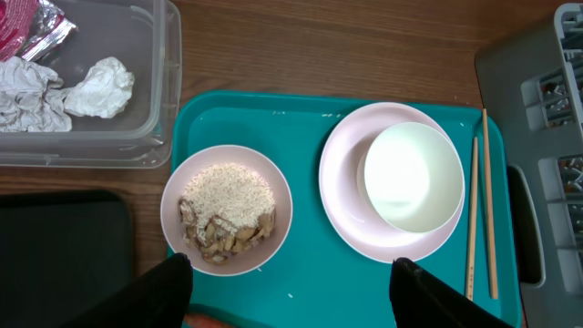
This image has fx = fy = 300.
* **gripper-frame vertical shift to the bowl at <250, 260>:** Down by 13 centimetres
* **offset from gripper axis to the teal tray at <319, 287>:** Right by 3 centimetres, then down by 19 centimetres
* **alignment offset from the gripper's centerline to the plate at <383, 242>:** Right by 11 centimetres, then down by 16 centimetres
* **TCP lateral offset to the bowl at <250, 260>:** Left by 4 centimetres
